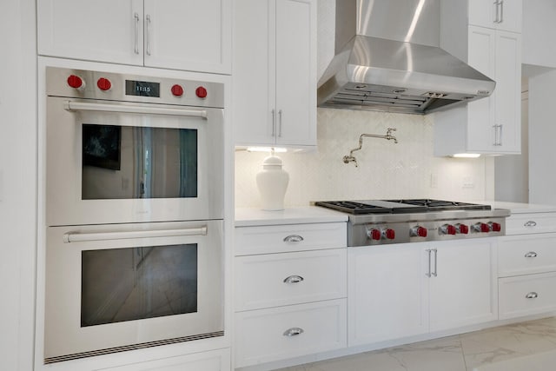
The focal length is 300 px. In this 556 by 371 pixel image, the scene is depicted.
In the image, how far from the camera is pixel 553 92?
2979 millimetres

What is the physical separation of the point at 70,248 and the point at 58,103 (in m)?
0.67

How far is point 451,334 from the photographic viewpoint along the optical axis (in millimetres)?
2217

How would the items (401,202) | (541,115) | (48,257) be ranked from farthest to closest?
(541,115), (401,202), (48,257)

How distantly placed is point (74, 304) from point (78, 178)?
59cm

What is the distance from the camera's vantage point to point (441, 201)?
2.66 m

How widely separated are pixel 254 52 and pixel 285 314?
1.64 meters

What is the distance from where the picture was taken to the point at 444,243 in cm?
209

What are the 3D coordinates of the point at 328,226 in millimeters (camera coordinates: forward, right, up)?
(1864, 314, -252)

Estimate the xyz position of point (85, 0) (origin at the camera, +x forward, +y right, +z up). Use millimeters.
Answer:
(1412, -900, 866)

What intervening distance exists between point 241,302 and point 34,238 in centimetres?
104

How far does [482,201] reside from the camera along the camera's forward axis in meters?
2.99

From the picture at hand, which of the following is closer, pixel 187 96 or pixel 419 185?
pixel 187 96

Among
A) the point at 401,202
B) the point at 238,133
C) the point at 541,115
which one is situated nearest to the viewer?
the point at 238,133

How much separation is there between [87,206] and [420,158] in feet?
8.66

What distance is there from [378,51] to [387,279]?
5.03ft

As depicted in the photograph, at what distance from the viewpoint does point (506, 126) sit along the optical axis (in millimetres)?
2600

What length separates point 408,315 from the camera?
2020 mm

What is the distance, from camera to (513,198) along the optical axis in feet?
14.7

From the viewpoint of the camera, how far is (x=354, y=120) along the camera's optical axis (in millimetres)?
2605

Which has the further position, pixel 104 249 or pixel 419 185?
pixel 419 185

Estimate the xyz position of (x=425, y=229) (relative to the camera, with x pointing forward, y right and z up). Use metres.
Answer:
(2.00, 0.98, -0.29)

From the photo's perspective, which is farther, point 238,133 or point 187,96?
point 238,133
